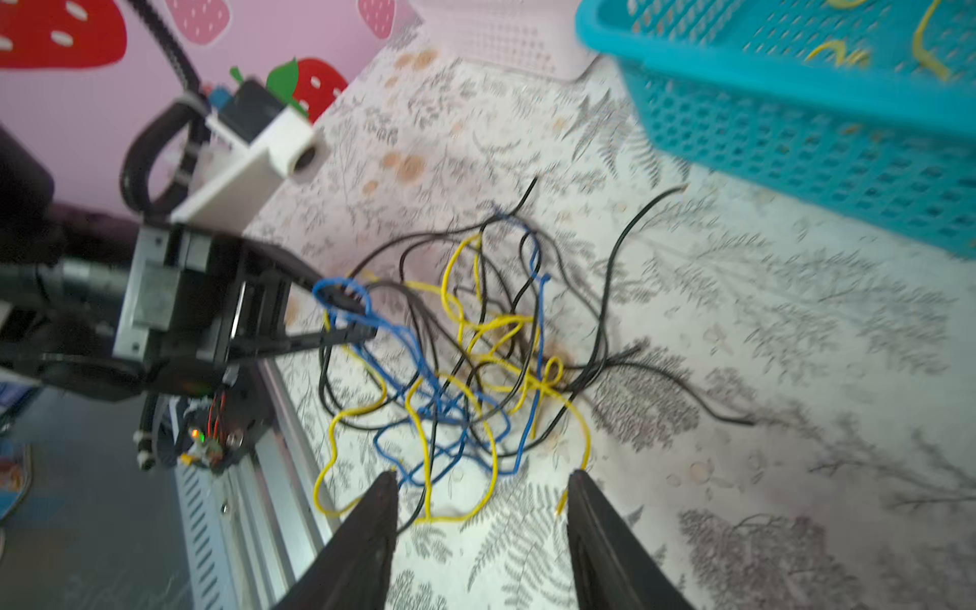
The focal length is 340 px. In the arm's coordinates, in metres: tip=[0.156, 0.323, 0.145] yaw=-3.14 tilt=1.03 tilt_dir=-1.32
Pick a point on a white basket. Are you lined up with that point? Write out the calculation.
White basket: pixel (520, 34)
Spot straight below the gripper: (563, 495)
Error right in the image ≈ 0.016 m (as if seen from straight overhead; perspective puts the point's pixel left of the landing spot)
Error up in the image ≈ 0.326 m
Image right, in the arm's axes = (cos(yaw), sin(yaw)) = (cos(-3.14), sin(-3.14)) = (-1.000, -0.002)
Image up, in the arm's axes = (-sin(yaw), cos(yaw)) = (0.002, -1.000)
Move = error right × image right + error up × image up = 0.016 × (-1.000, -0.002) + 0.326 × (0.002, -1.000) = (-0.015, -0.326) m
New position = tip + move = (0.156, 0.323) + (-0.015, -0.326) = (0.141, -0.003) m
Length of the move = √((-0.015)² + (-0.326)²) = 0.326 m
Lined up (within 0.02 m)? 0.326 ≥ 0.02, so no
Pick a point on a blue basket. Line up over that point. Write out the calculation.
Blue basket: pixel (859, 138)
Spot straight below the gripper: (563, 495)
Error right in the image ≈ 0.156 m
Error up in the image ≈ 0.124 m
Image right, in the arm's axes = (cos(yaw), sin(yaw)) = (cos(-3.14), sin(-3.14)) = (-1.000, -0.002)
Image up, in the arm's axes = (-sin(yaw), cos(yaw)) = (0.002, -1.000)
Move = error right × image right + error up × image up = 0.156 × (-1.000, -0.002) + 0.124 × (0.002, -1.000) = (-0.156, -0.124) m
New position = tip + move = (0.156, 0.323) + (-0.156, -0.124) = (0.000, 0.199) m
Length of the move = √((-0.156)² + (-0.124)²) = 0.199 m
Lined up already (within 0.02 m)? 0.199 ≥ 0.02, so no
